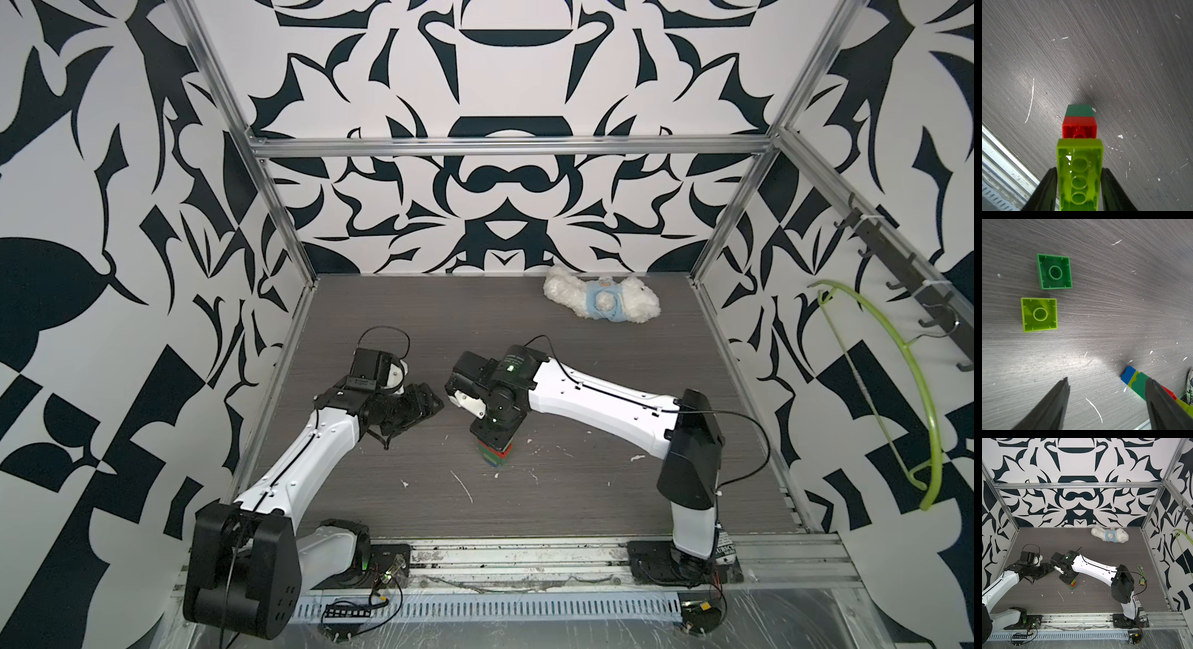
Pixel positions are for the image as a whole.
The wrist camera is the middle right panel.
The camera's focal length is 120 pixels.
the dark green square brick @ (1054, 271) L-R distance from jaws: left by 6 cm
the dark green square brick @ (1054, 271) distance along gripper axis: 8 cm
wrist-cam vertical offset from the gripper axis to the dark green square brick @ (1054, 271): up by 7 cm
